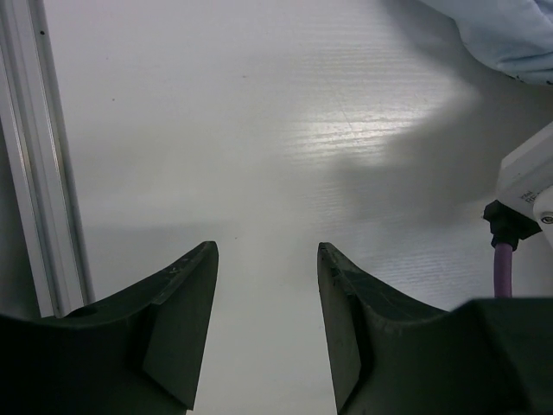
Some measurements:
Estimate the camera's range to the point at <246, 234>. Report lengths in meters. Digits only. 0.255
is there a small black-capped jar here no
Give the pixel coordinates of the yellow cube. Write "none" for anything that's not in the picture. none
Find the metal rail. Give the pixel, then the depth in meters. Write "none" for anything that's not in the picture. <39, 156>, 0.236 metres
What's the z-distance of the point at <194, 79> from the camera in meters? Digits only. 0.237
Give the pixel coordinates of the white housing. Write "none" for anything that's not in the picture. <529, 173>
